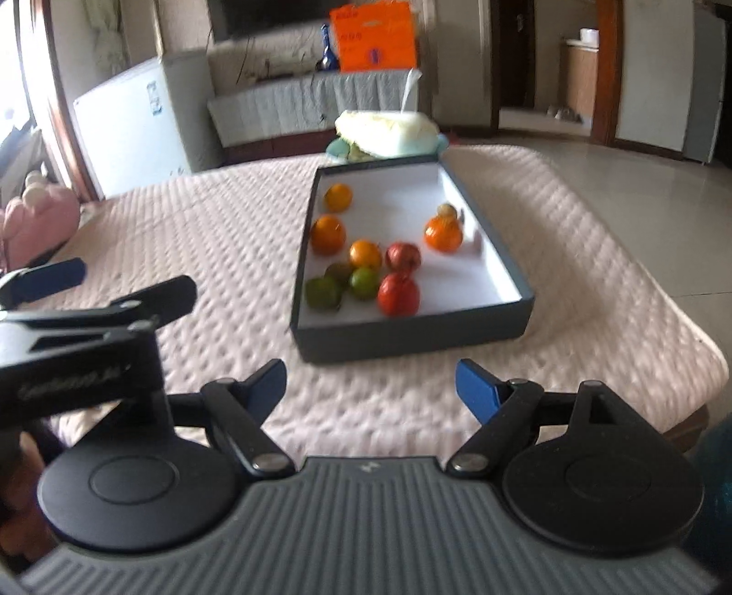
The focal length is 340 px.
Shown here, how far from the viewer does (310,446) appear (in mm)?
194

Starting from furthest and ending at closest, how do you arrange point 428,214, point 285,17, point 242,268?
point 285,17
point 428,214
point 242,268

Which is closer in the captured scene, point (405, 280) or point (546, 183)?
point (405, 280)

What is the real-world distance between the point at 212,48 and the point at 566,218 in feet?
8.082

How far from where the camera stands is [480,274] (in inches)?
12.16

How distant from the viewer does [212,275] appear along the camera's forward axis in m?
0.357

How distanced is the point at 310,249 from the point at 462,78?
204.9 centimetres

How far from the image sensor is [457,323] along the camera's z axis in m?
0.226

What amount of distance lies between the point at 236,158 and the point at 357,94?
0.862 m

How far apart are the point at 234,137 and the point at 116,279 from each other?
5.778 ft

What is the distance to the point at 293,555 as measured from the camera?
34 millimetres

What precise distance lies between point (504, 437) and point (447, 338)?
0.173 meters

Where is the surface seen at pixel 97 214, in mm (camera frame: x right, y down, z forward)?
(-622, -150, 573)

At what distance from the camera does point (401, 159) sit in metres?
0.455

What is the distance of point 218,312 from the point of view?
1.008 feet

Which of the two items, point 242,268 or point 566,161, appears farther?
point 566,161

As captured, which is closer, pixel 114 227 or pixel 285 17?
pixel 114 227

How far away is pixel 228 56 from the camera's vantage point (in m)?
1.815

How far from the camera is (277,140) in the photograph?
1832 mm

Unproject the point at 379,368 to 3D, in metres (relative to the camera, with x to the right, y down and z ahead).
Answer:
(0.006, 0.064, 0.242)

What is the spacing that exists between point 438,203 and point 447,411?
286 millimetres

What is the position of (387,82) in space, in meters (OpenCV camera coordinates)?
(0.083, -1.035, 1.559)

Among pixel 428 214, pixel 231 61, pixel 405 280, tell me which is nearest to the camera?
pixel 405 280
